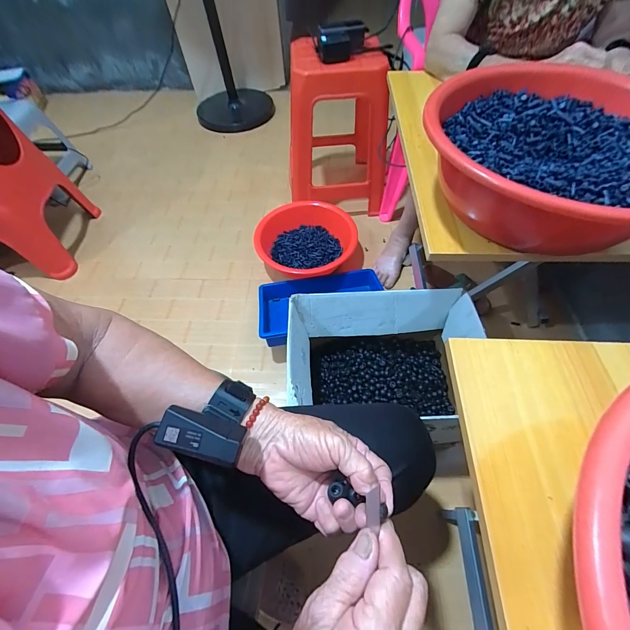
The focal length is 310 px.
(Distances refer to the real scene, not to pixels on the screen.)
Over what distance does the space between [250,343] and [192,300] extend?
0.278 meters

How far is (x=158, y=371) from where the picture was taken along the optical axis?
0.290 m

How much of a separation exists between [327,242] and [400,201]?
38.2 cm

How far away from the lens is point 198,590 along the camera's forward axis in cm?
26.6

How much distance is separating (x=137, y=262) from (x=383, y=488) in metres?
1.190

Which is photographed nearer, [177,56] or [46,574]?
[46,574]

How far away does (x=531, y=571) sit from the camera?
0.242 meters

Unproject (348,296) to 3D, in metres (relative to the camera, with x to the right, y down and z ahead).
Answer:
(0.074, -0.039, 0.677)

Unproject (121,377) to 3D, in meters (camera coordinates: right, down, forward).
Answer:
(-0.174, 0.057, 0.279)

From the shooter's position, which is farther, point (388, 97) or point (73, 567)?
point (388, 97)

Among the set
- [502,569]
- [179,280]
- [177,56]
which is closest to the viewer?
[502,569]

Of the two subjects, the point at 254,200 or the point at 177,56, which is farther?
the point at 177,56

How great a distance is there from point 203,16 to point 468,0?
4.316ft

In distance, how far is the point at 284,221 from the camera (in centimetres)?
112.8

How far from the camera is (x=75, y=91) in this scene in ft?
6.357

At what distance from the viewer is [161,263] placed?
1135 mm

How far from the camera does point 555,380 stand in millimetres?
320

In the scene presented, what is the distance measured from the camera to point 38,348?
20.6cm

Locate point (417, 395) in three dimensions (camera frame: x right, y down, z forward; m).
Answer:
(0.255, 0.200, 0.770)

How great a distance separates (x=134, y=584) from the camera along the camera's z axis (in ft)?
0.687

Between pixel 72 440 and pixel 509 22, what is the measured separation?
1050mm

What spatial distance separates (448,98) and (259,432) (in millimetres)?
510

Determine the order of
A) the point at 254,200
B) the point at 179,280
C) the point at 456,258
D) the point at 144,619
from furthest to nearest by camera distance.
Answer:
the point at 254,200 > the point at 179,280 > the point at 456,258 > the point at 144,619
